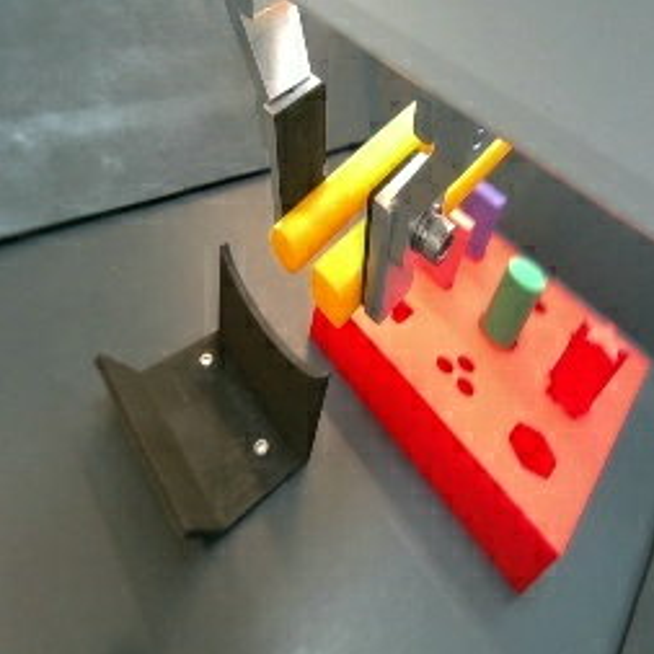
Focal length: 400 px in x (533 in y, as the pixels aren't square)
**Question:** How far is the spot at (557, 91) to the spot at (40, 283)? Measure in centimetres. No need to be exact. Don't use digits.
**Answer:** Forty centimetres

**Question:** What is the direct line distance between the spot at (538, 559) and the spot at (99, 376)? Measure in centimetres. No need to be exact. Don't use digits.
**Answer:** Thirty-three centimetres

**Question:** Checking: how far is the spot at (99, 376) from my camera right now? Measure in centimetres. No need to be exact. Don't use digits.
**Answer:** Thirty-one centimetres

**Question:** Give the depth of the spot at (557, 91) relative to the camera. Measure in centimetres. No need to be exact. Don't use digits.
**Answer:** Six centimetres

**Question:** Out of the spot at (40, 283) and the spot at (642, 262), which one is the farther away?
**Answer:** The spot at (642, 262)

**Question:** Guess how far the spot at (249, 161) is from the lens. Measure in centimetres. No need to be exact. Don't use digits.
**Answer:** Fifty-one centimetres

**Question:** How far off is the spot at (420, 414) from the spot at (642, 262)? Measure in centimetres. No need to be exact. Don't use digits.
**Answer:** Thirty-six centimetres

